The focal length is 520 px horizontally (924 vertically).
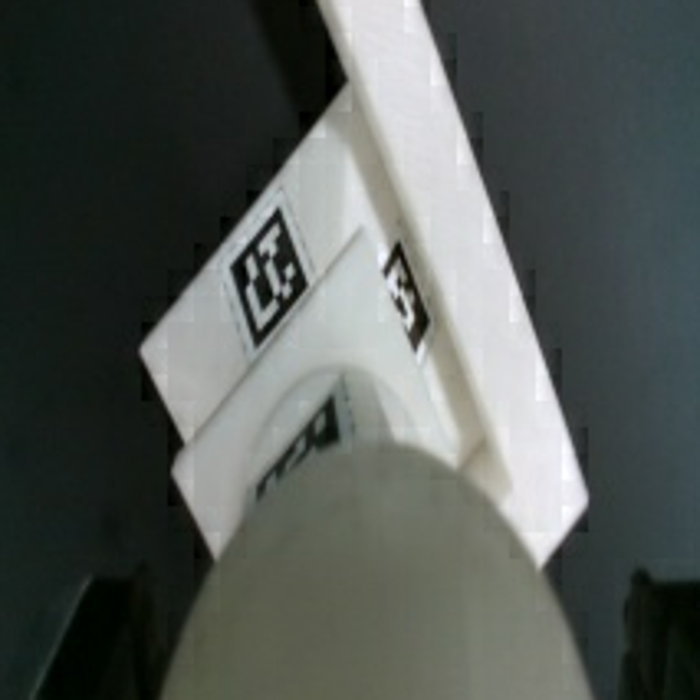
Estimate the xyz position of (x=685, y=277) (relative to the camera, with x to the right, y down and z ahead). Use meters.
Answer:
(0.130, -0.016, 0.200)

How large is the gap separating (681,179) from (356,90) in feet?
0.42

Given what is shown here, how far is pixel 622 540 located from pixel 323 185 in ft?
0.49

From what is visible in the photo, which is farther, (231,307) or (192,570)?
(192,570)

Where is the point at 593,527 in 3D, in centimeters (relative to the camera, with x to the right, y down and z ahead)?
(9.9, 4.0, 21.0)

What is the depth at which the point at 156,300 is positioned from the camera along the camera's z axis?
0.18 m

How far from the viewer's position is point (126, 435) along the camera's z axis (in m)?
0.18

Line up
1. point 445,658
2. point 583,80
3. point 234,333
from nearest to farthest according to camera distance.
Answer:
1. point 445,658
2. point 234,333
3. point 583,80

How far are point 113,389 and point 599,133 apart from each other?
0.18m

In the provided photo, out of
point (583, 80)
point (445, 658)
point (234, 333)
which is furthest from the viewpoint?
point (583, 80)

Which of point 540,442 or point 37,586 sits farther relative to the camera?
point 37,586

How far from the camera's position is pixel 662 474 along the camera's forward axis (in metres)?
0.21

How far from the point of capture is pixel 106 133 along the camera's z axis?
171mm

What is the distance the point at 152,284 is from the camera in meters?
0.18

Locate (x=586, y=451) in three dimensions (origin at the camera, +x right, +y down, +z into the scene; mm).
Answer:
(94, 23, 205)

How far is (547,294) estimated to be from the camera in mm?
195

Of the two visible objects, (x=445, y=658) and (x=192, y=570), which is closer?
(x=445, y=658)

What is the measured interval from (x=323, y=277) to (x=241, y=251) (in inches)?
2.18

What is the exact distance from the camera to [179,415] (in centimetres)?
17.5

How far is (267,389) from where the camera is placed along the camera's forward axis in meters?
0.12

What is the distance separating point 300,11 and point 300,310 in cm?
7.6

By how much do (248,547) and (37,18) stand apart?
0.489 ft

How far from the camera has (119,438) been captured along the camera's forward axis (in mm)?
184
